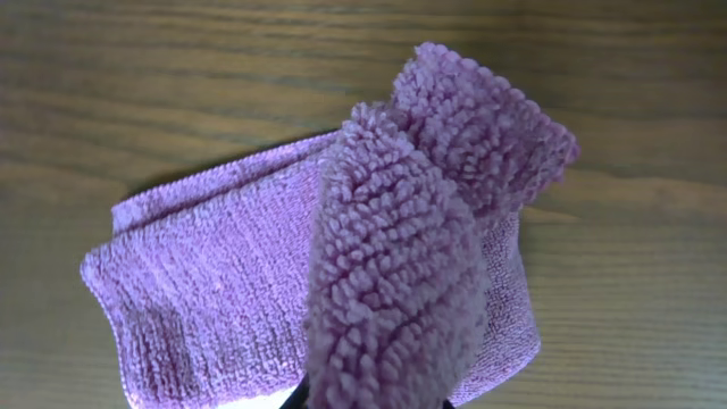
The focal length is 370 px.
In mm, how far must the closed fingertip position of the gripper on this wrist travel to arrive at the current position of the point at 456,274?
30

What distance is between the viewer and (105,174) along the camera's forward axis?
174 millimetres

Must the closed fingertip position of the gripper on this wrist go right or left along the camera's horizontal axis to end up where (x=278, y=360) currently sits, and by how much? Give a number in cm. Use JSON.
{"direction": "left", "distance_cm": 3.7}

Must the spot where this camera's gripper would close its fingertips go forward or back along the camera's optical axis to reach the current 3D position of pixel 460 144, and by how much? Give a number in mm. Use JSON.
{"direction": "forward", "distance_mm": 20}

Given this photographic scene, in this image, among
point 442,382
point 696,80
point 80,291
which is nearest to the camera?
point 442,382

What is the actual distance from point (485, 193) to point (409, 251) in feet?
0.126

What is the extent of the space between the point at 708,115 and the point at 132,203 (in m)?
0.263

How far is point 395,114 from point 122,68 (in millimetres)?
136

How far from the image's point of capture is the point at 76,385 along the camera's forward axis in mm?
183

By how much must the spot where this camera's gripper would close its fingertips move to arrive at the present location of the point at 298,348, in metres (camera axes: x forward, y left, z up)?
(0.073, 0.028, -0.032)

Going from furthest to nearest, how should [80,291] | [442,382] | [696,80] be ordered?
1. [80,291]
2. [696,80]
3. [442,382]

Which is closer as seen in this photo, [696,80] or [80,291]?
[696,80]

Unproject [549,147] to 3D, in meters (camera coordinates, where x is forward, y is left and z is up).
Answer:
(0.117, -0.060, 0.018)

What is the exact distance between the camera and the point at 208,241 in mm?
169

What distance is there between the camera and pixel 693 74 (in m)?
0.159

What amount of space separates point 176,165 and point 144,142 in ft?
0.061

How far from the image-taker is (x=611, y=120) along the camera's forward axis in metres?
0.162

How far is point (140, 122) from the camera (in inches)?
6.75

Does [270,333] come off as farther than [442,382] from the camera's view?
Yes

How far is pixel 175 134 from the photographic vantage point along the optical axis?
0.171 m

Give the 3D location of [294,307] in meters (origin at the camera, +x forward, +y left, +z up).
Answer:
(0.170, 0.030, -0.048)

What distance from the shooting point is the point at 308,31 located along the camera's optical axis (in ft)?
0.541

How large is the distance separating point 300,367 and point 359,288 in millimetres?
101

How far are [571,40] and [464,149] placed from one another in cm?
9.3

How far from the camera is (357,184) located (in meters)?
0.104

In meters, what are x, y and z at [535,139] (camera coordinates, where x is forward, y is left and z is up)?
(0.116, -0.056, 0.020)
